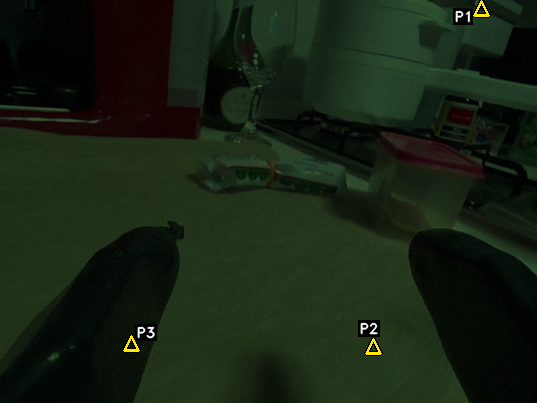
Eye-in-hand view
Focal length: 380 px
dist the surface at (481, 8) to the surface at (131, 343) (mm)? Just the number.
1005

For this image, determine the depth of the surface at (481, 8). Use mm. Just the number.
824

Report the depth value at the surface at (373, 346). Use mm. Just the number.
168

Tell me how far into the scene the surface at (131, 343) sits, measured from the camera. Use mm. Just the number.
72

